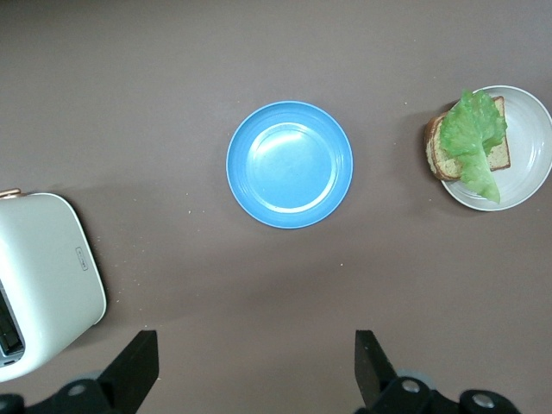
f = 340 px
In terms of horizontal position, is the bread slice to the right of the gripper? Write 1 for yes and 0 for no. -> 1
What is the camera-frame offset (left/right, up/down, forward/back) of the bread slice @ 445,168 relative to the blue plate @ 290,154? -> Right: 235 mm, then down: 25 mm, then back: 29 mm.
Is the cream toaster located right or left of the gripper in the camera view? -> Left.
